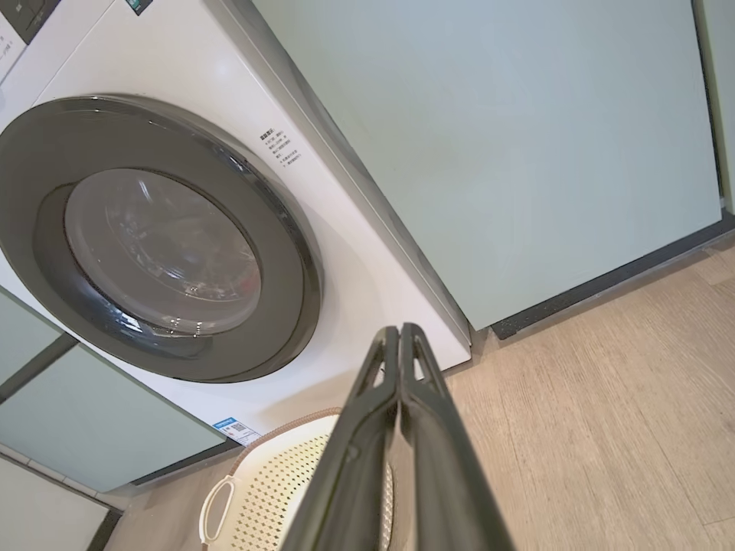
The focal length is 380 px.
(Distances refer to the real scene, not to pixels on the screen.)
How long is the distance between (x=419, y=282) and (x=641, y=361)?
0.35 meters

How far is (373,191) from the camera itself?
522 mm

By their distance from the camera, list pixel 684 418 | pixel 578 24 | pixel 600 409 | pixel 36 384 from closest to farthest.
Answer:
1. pixel 578 24
2. pixel 684 418
3. pixel 600 409
4. pixel 36 384

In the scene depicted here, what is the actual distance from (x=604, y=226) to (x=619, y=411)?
26.4 cm

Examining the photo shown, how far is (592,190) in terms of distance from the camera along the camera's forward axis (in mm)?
492

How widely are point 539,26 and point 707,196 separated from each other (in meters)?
0.35

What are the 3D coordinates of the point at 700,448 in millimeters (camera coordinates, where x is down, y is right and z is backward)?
(206, 395, -398)

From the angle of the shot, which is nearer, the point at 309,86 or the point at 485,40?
the point at 485,40

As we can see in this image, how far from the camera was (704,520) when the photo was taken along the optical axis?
352 mm

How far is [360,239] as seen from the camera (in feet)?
1.80

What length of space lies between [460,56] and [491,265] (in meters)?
0.30

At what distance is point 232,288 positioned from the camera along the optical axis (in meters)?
0.63

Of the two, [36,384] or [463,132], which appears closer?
[463,132]

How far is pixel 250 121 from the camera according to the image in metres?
0.46

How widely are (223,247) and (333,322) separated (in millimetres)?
214

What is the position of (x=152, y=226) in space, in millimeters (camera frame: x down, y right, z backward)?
(-74, -326, -588)

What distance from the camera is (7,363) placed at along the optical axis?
786 mm

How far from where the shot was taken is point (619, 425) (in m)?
0.47

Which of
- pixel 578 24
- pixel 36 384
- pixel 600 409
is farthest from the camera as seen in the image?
pixel 36 384

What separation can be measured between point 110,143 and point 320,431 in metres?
0.54

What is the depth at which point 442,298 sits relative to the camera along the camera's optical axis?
637 mm

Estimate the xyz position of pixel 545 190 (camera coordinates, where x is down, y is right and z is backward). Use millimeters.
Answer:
(-118, 247, -496)
